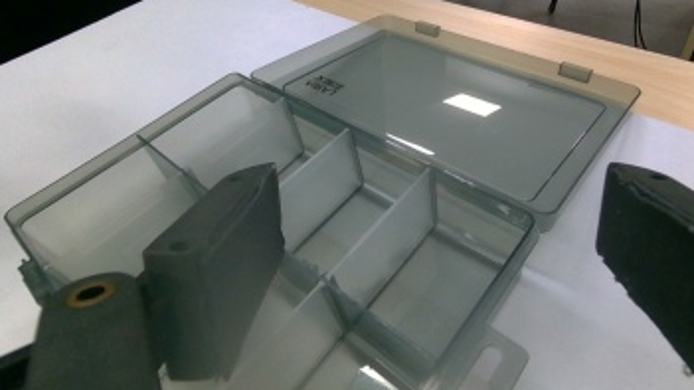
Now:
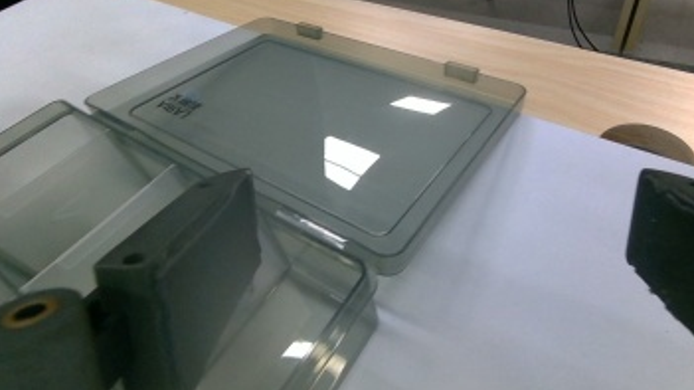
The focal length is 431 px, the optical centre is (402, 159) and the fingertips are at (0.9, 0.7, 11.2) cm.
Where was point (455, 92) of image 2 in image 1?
[570, 89]
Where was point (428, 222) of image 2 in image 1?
[568, 193]
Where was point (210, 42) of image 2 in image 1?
[338, 34]
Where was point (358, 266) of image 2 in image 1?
[527, 219]
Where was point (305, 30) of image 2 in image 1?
[423, 28]
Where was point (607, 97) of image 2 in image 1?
out of view
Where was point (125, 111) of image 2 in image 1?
[280, 87]
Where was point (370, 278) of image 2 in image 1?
[534, 231]
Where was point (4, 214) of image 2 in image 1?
[211, 159]
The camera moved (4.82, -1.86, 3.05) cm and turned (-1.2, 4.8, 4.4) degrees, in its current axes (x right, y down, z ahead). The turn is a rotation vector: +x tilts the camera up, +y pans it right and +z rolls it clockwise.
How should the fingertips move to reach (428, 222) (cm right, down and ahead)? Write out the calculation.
Same point in image 1: (568, 193)
Lens distortion: small
With the camera's turn undone = (568, 193) rotated by (1.2, -4.8, -4.4) degrees = (529, 172)
Disparity in x = 529 - 428 = 101 px
Pixels from centre = 529 - 402 = 127 px
Depth = (focal length * move right - pixels from centre * move ahead) / disparity = (431 * 4.82 - 127 * 3.05) / 101 = (2077.42 - 387.35) / 101 = 1690.07 / 101 = 16.7 cm
Right of the camera = (x - centre x) * depth / focal length = (428 - 402) * 16.7 / 431 = 1.0 cm
Down from the camera = (y - centre y) * depth / focal length = (222 - 159) * 16.7 / 431 = 2.4 cm
Offset = (right, down, depth) - fingertips = (1.0, 2.4, 16.7) - (0.9, 0.7, 11.2) = (0.1, 1.7, 5.5) cm
If I closed now, would that point be between the fingertips? no
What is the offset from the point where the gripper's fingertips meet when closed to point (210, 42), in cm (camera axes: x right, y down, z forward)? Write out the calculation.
Same point in image 1: (338, 34)
Lens distortion: small
With the camera's turn undone = (338, 34) rotated by (1.2, -4.8, -4.4) degrees = (290, 29)
Disparity in x = 290 - 210 = 80 px
Pixels from centre = 290 - 402 = -112 px
Depth = (focal length * move right - pixels from centre * move ahead) / disparity = (431 * 4.82 - (-112) * 3.05) / 80 = (2077.42 - (-341.6)) / 80 = 2419.02 / 80 = 30.2 cm
Right of the camera = (x - centre x) * depth / focal length = (210 - 402) * 30.2 / 431 = -13.5 cm
Down from the camera = (y - centre y) * depth / focal length = (42 - 159) * 30.2 / 431 = -8.2 cm
Offset = (right, down, depth) - fingertips = (-13.5, -8.2, 30.2) - (0.9, 0.7, 11.2) = (-14.4, -8.9, 19.0) cm
If I closed now, would that point be between the fingertips? no
